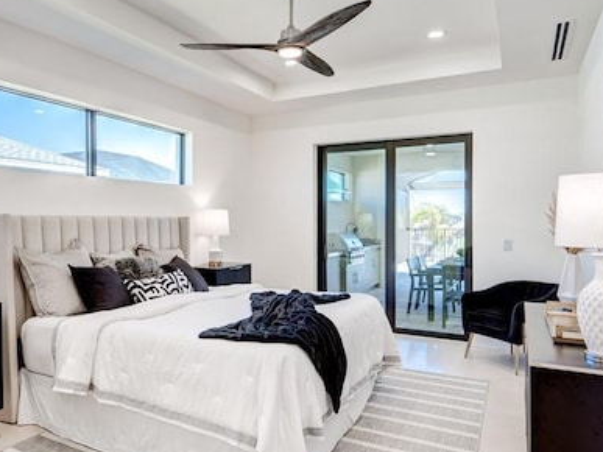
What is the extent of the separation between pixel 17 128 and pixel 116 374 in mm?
2201

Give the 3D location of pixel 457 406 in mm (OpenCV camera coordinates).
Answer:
(1101, 1306, 3765)

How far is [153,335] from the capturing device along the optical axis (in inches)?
104

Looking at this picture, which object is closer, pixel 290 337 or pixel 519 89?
pixel 290 337

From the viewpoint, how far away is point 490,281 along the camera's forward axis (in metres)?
5.63

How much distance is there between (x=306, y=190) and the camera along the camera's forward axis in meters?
6.50

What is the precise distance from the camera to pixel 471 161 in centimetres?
577

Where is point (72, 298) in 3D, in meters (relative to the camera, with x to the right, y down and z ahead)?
(-1.59, 0.51, 3.23)

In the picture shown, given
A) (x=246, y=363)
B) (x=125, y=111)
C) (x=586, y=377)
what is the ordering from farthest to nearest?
1. (x=125, y=111)
2. (x=246, y=363)
3. (x=586, y=377)

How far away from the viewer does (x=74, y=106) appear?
407cm

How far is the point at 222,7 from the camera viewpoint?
3.85m

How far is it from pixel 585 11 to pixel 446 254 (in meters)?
2.89

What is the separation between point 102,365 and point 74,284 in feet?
2.80

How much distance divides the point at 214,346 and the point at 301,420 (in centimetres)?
55

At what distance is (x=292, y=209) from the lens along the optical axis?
21.6 ft

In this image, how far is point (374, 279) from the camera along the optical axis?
249 inches

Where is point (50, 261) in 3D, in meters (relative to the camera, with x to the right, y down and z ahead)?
(-1.77, 0.25, 3.26)

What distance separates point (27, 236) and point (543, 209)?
488 cm

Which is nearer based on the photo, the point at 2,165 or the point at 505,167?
the point at 2,165

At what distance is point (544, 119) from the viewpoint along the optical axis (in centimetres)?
545

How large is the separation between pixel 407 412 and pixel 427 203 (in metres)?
2.97

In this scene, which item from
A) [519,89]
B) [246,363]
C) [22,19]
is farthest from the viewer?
[519,89]
